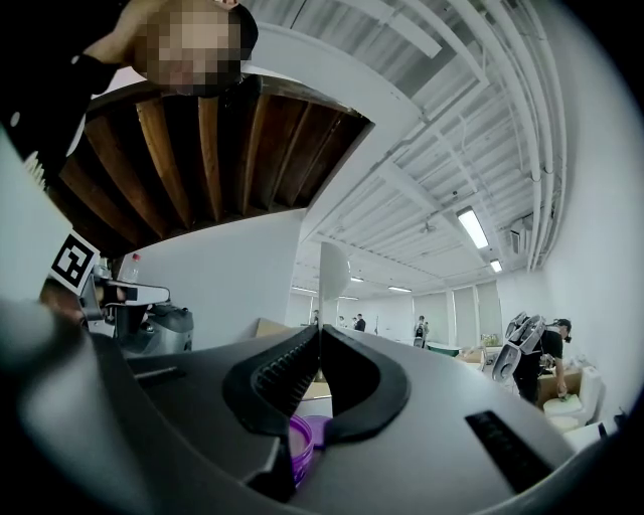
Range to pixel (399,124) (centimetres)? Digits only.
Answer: 74.4
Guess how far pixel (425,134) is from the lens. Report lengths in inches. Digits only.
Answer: 27.9
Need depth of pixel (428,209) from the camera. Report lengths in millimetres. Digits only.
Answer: 1473
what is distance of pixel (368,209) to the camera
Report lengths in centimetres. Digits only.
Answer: 195.3
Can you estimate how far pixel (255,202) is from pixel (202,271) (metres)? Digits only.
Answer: 0.843
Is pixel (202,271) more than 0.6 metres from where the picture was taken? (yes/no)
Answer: yes
